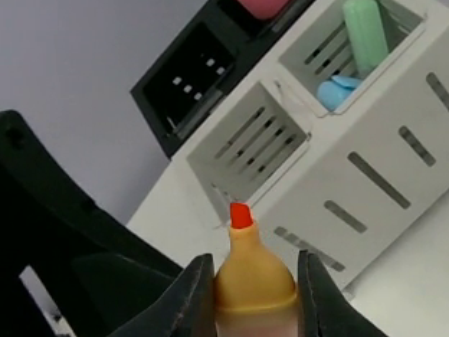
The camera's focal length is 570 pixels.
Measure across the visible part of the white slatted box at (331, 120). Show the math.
Actual size ~ 14.8 cm
Endpoints: (265, 58), (425, 209)
Size in the image = sqrt((425 - 265)**2 + (209 - 58)**2) = 220 px
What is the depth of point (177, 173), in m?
0.39
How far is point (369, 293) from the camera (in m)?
0.41
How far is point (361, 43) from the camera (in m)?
0.37
